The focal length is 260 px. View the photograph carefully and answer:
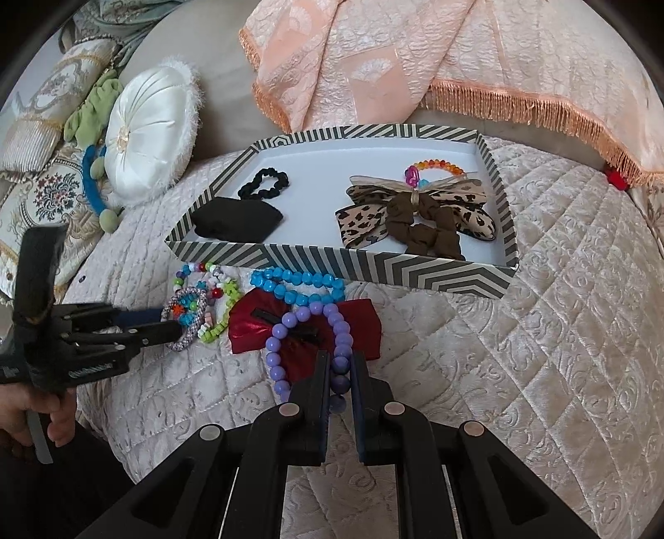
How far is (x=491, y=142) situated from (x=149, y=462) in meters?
0.55

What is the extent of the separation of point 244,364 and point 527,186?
33.5 centimetres

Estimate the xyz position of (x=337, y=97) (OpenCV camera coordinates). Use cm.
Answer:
(0.5, -33.1, 33.6)

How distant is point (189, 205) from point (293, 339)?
361 millimetres

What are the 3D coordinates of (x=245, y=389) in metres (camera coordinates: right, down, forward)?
(-0.061, 0.065, 0.160)

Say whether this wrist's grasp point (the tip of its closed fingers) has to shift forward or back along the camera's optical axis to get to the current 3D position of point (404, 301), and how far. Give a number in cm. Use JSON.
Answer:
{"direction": "forward", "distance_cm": 4.3}

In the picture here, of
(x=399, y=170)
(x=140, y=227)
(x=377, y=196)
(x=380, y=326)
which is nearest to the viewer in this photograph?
(x=380, y=326)

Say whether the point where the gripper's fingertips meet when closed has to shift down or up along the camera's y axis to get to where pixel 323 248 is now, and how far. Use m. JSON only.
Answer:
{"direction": "up", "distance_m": 0.067}

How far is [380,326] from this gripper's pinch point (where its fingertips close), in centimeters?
4.5

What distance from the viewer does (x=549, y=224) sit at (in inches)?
6.95

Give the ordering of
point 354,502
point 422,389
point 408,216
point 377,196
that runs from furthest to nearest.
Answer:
point 377,196 → point 408,216 → point 422,389 → point 354,502

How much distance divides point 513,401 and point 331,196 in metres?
0.25

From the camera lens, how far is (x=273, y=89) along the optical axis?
33.6cm

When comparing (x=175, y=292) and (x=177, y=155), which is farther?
(x=177, y=155)

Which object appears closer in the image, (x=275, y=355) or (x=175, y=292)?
(x=275, y=355)

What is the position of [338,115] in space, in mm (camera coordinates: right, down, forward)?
(7, -303, 358)

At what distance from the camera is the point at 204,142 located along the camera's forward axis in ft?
1.67

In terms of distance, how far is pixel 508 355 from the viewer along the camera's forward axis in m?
0.13

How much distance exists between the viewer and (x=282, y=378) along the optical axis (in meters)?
0.13

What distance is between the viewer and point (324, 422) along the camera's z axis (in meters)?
0.07

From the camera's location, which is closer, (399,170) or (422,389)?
(422,389)

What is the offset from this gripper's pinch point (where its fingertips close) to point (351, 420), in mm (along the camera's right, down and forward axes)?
(9, 36, 4)

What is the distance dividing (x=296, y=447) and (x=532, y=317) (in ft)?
0.56

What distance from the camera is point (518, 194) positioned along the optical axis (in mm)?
206

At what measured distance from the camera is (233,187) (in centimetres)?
32.3

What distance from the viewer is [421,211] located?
187 mm

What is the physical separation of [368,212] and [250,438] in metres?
0.19
